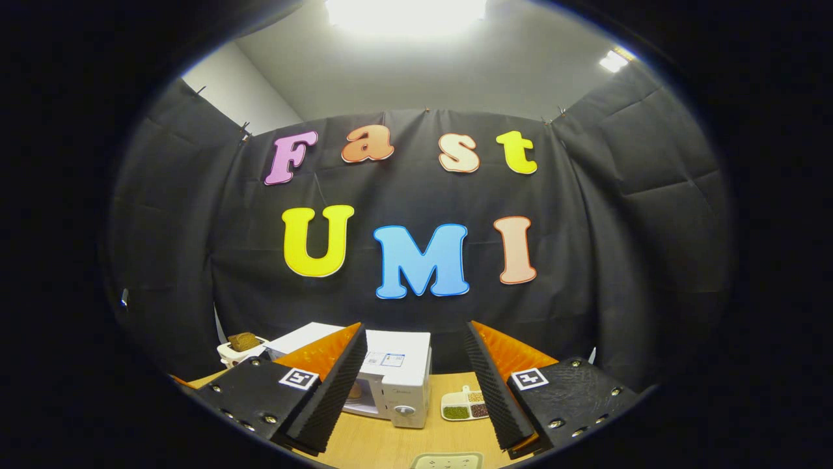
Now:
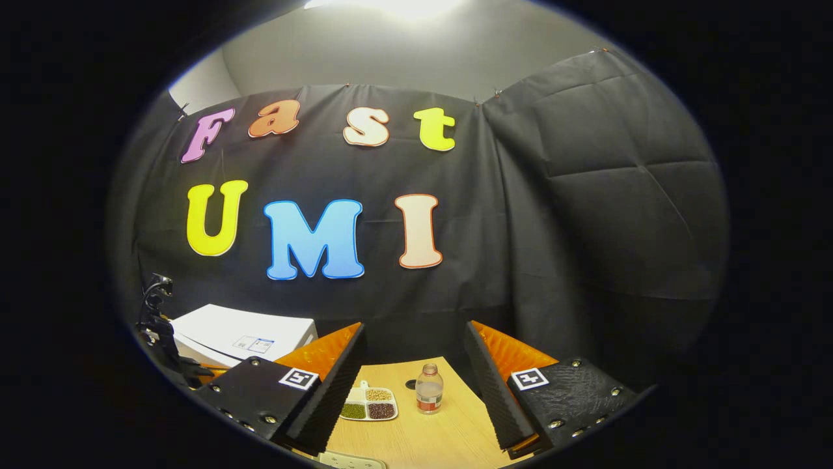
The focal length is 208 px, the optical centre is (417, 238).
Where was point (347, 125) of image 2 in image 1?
[441, 152]
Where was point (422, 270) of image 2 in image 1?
[519, 285]
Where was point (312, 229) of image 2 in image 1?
[422, 252]
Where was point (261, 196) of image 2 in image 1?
[367, 220]
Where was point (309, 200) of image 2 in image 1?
[417, 224]
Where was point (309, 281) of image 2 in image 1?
[418, 299]
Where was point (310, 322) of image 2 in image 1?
[428, 335]
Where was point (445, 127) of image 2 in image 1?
[526, 150]
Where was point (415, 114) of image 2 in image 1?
[497, 139]
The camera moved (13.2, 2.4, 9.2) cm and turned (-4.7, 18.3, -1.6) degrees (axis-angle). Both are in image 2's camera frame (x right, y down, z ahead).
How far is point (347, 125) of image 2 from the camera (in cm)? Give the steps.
Match in image 1: (441, 152)
Lens distortion: too large to triangulate
Estimated depth: about 68.6 cm
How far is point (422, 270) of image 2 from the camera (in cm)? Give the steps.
Match in image 1: (519, 285)
Lens distortion: too large to triangulate
Estimated depth: about 75.7 cm
